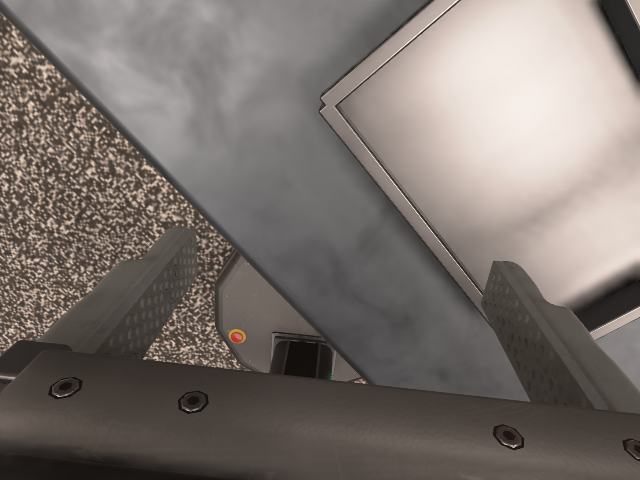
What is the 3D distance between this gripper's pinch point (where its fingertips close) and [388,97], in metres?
0.184

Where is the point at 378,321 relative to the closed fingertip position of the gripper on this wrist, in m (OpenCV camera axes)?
(0.050, 0.071, 0.261)

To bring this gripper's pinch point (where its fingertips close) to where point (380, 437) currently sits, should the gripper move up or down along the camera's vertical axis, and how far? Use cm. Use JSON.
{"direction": "down", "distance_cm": 2.0}

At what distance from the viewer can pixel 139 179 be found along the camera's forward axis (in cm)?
127.5

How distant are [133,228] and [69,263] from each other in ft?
0.901

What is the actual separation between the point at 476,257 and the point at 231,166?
0.722 ft

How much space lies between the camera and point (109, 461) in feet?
0.195

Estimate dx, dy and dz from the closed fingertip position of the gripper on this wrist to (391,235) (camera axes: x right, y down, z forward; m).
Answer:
(0.057, -0.014, 0.222)

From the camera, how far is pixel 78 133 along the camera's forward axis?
122.6 cm

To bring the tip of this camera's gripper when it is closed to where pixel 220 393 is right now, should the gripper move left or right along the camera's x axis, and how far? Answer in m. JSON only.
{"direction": "left", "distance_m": 0.024}

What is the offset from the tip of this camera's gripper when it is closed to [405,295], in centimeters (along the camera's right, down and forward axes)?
(7.4, 4.3, 24.7)

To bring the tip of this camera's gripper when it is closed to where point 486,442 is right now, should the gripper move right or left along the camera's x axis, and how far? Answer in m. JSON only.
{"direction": "right", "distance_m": 0.018}

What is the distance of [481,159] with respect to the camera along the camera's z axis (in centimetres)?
31.8

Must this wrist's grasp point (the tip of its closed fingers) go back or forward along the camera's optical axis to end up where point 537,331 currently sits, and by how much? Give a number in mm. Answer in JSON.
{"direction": "back", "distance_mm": 43}

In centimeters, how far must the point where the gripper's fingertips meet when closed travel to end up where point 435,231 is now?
18.0

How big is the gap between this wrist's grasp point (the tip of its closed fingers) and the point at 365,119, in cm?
17.8

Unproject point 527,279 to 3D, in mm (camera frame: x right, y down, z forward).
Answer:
(71, 13, 145)

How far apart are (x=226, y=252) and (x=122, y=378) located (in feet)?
4.324

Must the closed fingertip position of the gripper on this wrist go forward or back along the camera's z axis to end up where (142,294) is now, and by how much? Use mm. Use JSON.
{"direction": "back", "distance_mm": 45}

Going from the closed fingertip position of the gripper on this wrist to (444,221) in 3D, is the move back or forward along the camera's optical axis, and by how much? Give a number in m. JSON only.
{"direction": "forward", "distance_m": 0.176}
